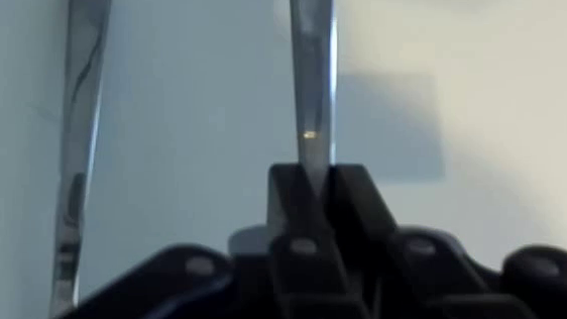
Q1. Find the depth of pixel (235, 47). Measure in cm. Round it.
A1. 22

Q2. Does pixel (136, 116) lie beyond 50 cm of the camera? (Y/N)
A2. N

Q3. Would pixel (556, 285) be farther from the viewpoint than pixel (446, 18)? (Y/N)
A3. N

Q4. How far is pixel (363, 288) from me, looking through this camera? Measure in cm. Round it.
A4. 14

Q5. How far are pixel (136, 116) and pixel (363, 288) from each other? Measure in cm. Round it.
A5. 9

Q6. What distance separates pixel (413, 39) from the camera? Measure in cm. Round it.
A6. 23

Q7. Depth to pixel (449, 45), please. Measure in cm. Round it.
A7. 23

